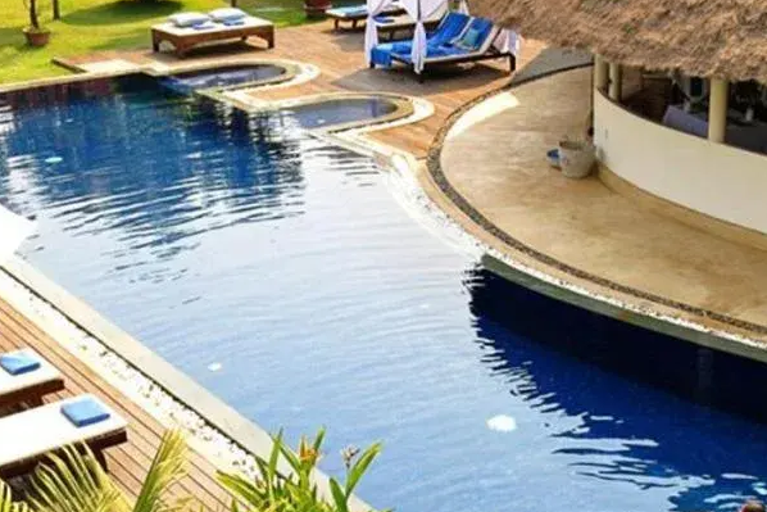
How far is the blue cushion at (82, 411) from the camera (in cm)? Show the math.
Edges: (60, 411), (109, 411)
Real size ≈ 35.9 cm
Apparent size = 109 − 60 = 49 px
Focal length ≈ 1260 px
Distance from the camera = focal length × real size / apparent size = 1260 × 35.9 / 49 = 923.1 cm
